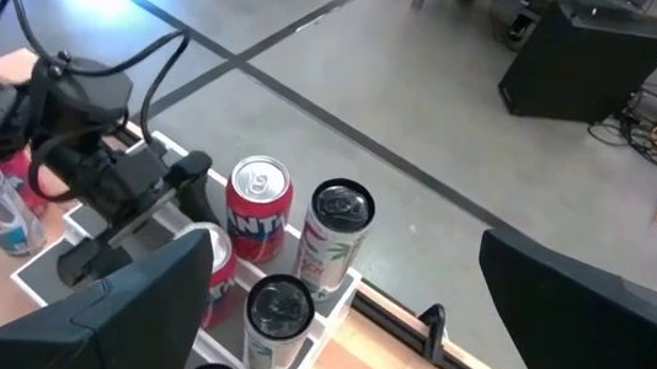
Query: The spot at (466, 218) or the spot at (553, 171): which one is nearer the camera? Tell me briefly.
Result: The spot at (466, 218), I think.
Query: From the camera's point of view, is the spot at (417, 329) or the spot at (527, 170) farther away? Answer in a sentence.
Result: The spot at (527, 170) is further away.
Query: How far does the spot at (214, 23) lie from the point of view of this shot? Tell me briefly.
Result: About 2.31 m.
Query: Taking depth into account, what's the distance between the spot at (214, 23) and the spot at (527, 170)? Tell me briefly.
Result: Around 1.90 m, point to point.
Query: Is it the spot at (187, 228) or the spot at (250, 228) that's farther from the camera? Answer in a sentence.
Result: The spot at (187, 228) sits farther back.
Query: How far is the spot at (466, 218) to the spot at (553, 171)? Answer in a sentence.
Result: My estimate is 0.66 m.
